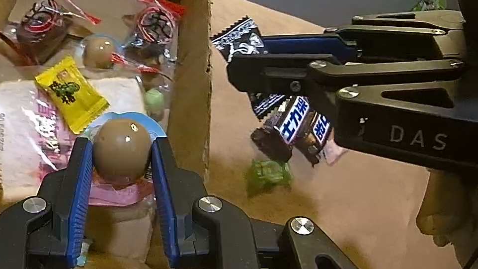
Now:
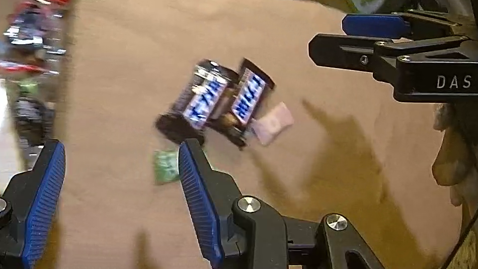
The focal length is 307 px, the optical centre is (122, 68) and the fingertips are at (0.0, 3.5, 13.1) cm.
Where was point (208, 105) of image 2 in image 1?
[297, 124]
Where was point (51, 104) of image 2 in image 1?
[167, 110]
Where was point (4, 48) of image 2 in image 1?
[122, 48]
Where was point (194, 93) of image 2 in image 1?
[285, 111]
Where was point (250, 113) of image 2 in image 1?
[325, 135]
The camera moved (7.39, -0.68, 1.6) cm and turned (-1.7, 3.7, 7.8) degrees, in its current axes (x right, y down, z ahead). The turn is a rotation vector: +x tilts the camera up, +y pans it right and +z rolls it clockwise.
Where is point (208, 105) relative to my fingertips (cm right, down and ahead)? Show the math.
Match in image 1: (297, 124)
Lens distortion: too large to triangulate
Depth ≈ 22.6 cm
Right of the camera ≈ 6.6 cm
Down from the camera ≈ 2.9 cm
Offset = (right, down, depth) - fingertips = (6.6, 2.9, 22.6) - (0.0, 3.5, 13.1) = (6.6, -0.6, 9.5) cm
Between the fingers? no
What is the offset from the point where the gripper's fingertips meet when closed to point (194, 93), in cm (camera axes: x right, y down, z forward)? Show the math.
Match in image 1: (285, 111)
Lens distortion: too large to triangulate
Depth ≈ 23.3 cm
Right of the camera = (x - centre x) × depth / focal length = (194 - 122) × 23.3 / 307 = 5.5 cm
Down from the camera = (y - centre y) × depth / focal length = (93 - 68) × 23.3 / 307 = 1.9 cm
Offset = (right, down, depth) - fingertips = (5.5, 1.9, 23.3) - (0.0, 3.5, 13.1) = (5.5, -1.6, 10.2) cm
Between the fingers? no
